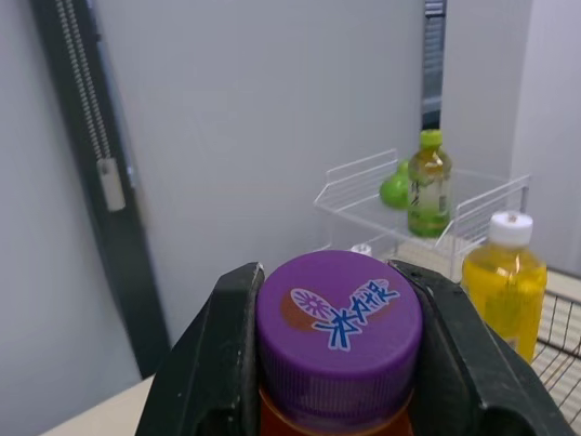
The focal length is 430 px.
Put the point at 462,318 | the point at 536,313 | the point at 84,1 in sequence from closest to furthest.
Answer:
the point at 462,318
the point at 536,313
the point at 84,1

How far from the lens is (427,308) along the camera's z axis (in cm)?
7.4

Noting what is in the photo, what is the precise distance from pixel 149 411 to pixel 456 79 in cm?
111.7

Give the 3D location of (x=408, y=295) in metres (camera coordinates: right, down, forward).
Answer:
(0.021, 0.014, 0.077)

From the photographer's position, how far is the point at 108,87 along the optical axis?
615mm

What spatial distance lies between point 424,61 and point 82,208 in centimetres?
85.2

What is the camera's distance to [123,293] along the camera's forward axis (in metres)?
0.717

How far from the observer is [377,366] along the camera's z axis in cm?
6.5

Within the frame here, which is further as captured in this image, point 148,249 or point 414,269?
point 148,249

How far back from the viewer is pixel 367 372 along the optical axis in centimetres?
6.5

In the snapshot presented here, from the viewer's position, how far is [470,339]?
6.5cm

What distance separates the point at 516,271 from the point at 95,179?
56.7cm

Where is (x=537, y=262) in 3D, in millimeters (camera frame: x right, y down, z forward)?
(195, 35, 335)

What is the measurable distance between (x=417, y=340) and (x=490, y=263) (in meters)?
0.303

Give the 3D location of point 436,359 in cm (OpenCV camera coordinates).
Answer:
(2.3, 2.3, 6.7)

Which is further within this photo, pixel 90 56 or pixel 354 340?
pixel 90 56

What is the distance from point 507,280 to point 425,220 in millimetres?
304

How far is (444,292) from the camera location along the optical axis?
0.075m

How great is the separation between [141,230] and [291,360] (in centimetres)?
68.5

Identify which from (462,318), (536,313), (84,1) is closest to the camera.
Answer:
(462,318)

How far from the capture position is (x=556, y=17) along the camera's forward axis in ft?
2.986

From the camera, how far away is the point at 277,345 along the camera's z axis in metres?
0.069

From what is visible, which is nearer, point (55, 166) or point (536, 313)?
point (536, 313)
